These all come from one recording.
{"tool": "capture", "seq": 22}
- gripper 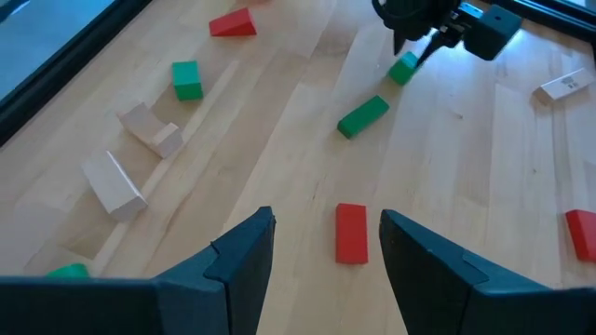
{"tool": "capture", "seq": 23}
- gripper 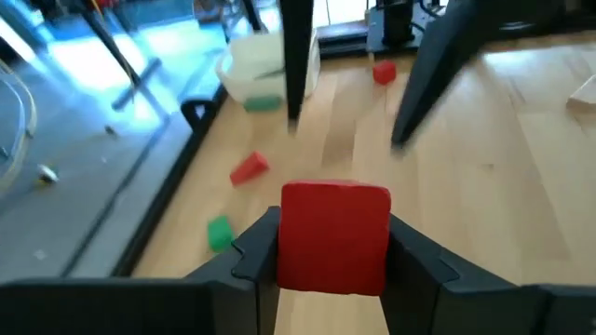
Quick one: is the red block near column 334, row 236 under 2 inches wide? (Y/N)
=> Y
